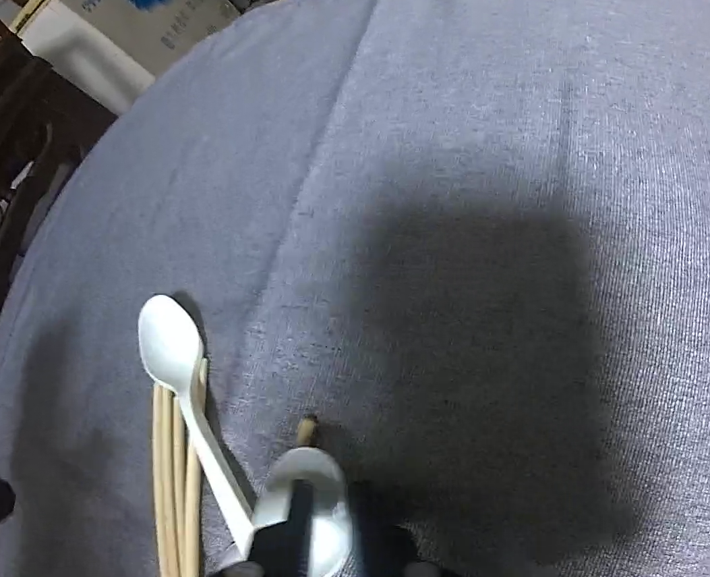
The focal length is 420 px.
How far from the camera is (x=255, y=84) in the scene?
0.233 m

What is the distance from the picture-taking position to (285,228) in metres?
0.165

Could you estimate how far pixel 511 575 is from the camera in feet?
0.273

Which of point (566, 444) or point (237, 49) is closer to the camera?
point (566, 444)

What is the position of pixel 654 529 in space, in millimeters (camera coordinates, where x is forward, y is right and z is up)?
(73, 81, -56)

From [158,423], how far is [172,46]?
1637mm

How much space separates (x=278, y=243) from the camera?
16.3 cm

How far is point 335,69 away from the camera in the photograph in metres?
0.205

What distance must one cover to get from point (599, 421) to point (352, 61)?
0.202 metres

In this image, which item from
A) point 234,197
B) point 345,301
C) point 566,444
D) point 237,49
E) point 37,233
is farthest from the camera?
point 37,233

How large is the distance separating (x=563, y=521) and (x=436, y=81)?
17.6cm

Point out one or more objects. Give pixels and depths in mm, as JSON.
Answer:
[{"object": "chopsticks", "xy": [175, 483], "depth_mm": 133}]

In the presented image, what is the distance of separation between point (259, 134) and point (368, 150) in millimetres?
69

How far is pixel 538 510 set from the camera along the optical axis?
0.292 ft

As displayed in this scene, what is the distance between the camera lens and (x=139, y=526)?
5.25 inches

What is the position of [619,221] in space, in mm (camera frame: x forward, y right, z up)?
(113, 84, 26)

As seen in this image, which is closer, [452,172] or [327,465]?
[327,465]

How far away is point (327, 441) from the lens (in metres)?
0.120
